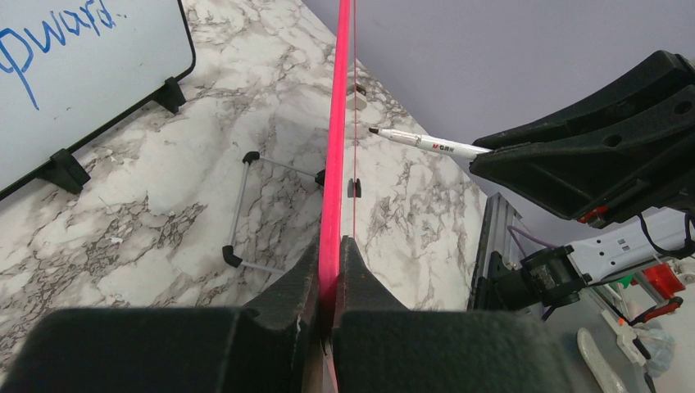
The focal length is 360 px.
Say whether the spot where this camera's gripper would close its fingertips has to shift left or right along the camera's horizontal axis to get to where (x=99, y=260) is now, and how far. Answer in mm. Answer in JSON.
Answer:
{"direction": "left", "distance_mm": 201}

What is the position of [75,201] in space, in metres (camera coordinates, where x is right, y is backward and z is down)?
(-0.237, -0.302, 0.000)

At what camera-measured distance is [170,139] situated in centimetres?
39.1

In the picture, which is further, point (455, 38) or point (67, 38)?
point (455, 38)

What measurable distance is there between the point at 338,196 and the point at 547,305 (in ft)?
1.83

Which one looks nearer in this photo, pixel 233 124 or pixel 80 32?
pixel 80 32

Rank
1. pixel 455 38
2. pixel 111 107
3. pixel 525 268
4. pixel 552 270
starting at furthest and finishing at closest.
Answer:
pixel 455 38 > pixel 525 268 > pixel 552 270 > pixel 111 107

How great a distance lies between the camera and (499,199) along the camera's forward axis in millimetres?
841

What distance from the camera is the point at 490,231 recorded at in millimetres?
734

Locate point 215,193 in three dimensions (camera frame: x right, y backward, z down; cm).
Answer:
(-15.0, -39.1, -0.8)

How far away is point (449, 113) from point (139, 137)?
642mm

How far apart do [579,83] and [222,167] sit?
0.68 m

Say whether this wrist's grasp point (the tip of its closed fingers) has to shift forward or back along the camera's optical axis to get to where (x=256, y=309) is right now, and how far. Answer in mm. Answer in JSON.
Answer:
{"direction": "back", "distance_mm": 76}

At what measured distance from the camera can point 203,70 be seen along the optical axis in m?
0.48

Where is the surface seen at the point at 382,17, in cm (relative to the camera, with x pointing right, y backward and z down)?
(6.7, -76.0, -39.5)

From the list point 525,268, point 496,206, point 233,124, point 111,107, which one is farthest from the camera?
point 496,206

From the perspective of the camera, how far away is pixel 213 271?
1.130 ft

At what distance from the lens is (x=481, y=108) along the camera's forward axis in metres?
0.78

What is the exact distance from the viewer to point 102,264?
0.950 ft

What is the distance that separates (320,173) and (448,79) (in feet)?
1.41

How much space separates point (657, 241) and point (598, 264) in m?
0.07

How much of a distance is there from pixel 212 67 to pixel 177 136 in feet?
0.48

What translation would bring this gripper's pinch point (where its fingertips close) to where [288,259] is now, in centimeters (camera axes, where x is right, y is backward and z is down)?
(-6.4, -25.6, 4.9)

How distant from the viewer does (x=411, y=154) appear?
715 millimetres

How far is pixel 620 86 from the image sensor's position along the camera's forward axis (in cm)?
21.9

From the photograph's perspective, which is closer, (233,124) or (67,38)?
(67,38)

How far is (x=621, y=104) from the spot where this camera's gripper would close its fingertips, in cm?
20.2
